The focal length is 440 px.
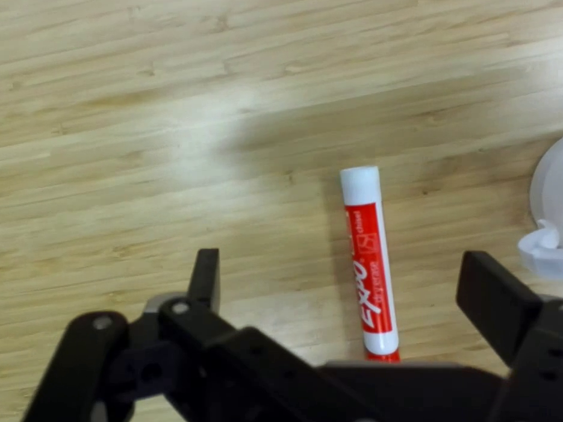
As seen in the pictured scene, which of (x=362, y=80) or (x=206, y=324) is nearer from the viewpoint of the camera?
(x=206, y=324)

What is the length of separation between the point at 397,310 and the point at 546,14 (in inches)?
6.04

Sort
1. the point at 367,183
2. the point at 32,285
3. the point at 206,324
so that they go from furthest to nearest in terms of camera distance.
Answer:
the point at 32,285 > the point at 367,183 > the point at 206,324

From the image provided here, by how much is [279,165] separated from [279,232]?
3.4cm

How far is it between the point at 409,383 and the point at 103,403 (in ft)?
0.202

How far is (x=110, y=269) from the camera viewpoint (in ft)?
0.741

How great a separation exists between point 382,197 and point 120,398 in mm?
153

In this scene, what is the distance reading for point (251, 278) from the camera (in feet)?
0.744

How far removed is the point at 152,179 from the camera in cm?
21.8

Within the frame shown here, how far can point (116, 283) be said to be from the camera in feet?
0.744

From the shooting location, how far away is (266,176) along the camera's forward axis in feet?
0.715

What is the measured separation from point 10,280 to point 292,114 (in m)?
0.171

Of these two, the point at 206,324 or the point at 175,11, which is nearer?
the point at 206,324

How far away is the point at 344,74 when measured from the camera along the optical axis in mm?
209

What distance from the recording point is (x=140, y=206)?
0.220 m

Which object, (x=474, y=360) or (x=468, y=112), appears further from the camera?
(x=474, y=360)

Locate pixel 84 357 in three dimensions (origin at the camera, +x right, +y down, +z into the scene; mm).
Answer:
(-42, 31, 93)

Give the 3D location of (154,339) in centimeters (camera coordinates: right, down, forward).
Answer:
(-3.2, 3.3, 11.0)

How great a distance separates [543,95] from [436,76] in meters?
0.050

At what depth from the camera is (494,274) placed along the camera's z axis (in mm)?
141

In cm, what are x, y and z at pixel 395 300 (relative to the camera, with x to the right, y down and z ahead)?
(5.8, 4.6, 22.9)

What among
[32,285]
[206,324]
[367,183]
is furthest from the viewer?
[32,285]

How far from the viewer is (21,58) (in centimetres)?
20.9
